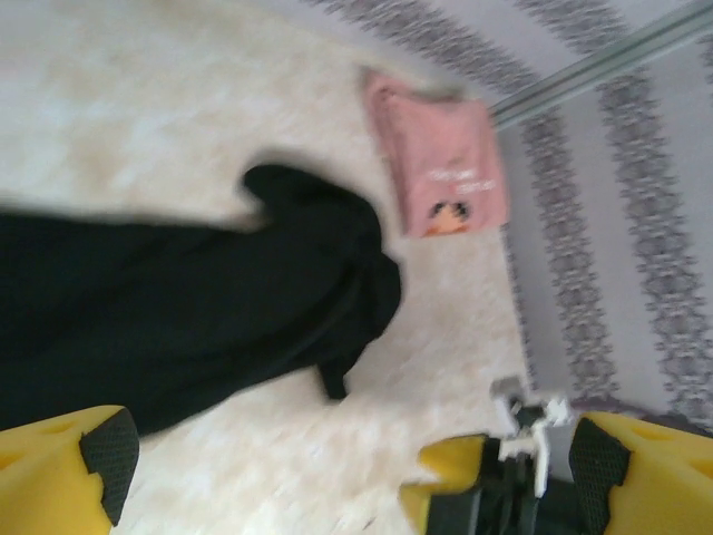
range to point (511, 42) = 63 centimetres
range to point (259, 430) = 40 centimetres
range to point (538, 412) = 33 centimetres
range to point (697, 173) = 61 centimetres
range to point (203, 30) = 43 centimetres
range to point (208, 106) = 42 centimetres
